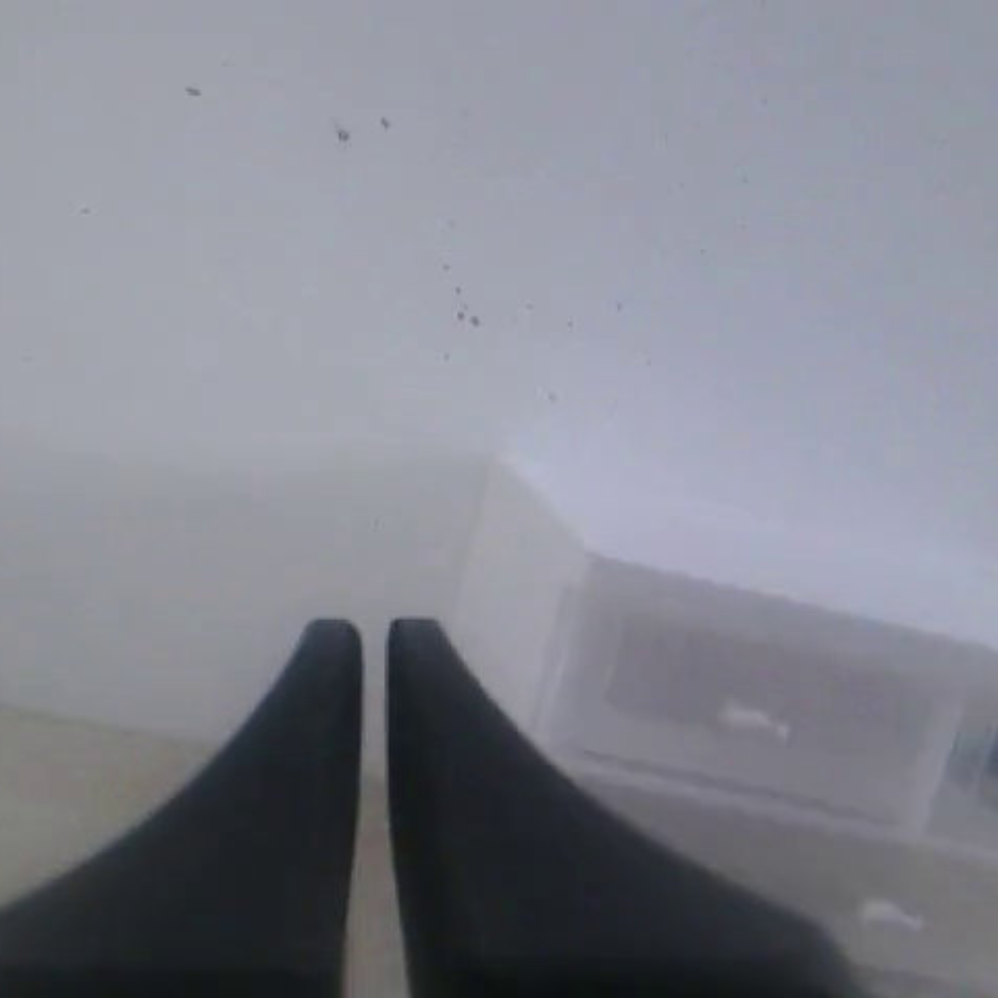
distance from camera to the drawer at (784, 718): 45.9 centimeters
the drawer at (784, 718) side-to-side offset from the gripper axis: Right: 17.8 centimeters
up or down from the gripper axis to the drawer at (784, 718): Down
